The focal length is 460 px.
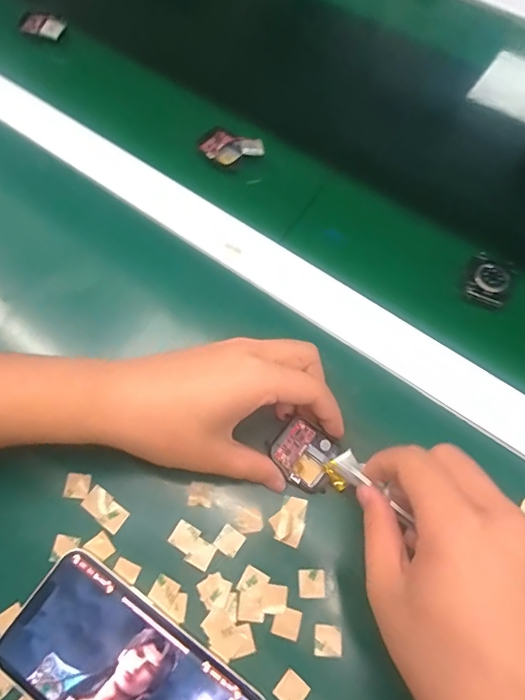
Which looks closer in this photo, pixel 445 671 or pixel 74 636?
pixel 445 671

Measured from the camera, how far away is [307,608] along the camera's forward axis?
0.268 m

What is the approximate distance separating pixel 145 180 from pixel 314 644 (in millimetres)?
602

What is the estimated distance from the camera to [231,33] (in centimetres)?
121.7

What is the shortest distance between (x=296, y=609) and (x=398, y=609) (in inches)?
3.43

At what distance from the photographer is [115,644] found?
254 mm

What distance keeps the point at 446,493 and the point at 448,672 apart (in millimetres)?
68

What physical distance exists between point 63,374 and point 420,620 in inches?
8.33

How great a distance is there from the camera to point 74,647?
0.833ft

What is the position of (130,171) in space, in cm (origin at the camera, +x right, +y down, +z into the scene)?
(-18.6, -25.2, 64.3)

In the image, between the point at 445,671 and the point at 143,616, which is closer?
the point at 445,671

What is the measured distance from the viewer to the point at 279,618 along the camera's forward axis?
0.872 ft

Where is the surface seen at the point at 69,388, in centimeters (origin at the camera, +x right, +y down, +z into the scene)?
(-10.4, 2.1, 24.5)

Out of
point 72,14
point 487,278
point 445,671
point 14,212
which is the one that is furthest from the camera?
point 72,14

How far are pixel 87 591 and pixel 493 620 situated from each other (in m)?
0.214

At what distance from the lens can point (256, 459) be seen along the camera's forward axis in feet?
0.908

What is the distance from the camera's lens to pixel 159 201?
66.3 cm

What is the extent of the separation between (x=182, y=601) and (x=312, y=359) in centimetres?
16.4

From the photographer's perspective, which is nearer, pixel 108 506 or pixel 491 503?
pixel 491 503

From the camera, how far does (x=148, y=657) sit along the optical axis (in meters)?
0.252

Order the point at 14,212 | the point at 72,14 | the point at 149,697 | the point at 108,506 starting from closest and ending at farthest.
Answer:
the point at 149,697
the point at 108,506
the point at 14,212
the point at 72,14

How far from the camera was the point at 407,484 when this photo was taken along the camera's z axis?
0.214 m

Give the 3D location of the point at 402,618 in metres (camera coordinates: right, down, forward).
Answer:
(0.061, 0.116, 0.197)
